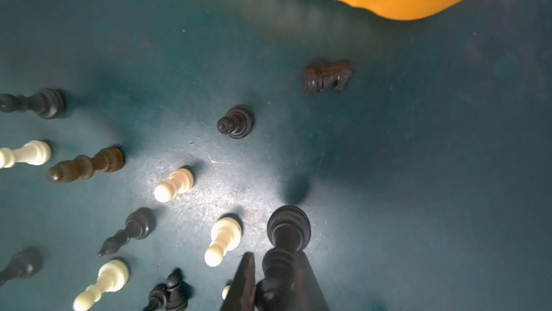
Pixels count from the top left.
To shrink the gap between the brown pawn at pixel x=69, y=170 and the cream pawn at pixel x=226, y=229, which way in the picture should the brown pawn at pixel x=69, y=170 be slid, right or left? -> right
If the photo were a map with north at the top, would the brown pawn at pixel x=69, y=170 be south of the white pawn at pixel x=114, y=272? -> no
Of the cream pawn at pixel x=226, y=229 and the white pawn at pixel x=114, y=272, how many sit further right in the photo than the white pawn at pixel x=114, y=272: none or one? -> one
